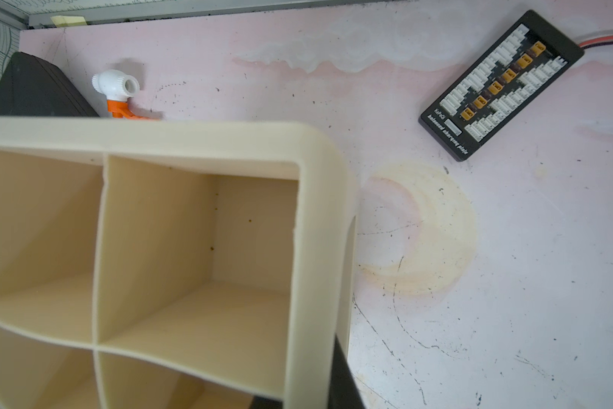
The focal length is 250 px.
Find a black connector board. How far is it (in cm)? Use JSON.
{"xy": [532, 53], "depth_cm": 25.9}
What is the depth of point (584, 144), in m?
0.26
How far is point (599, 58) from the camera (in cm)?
25.8
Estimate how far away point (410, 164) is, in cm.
30.7
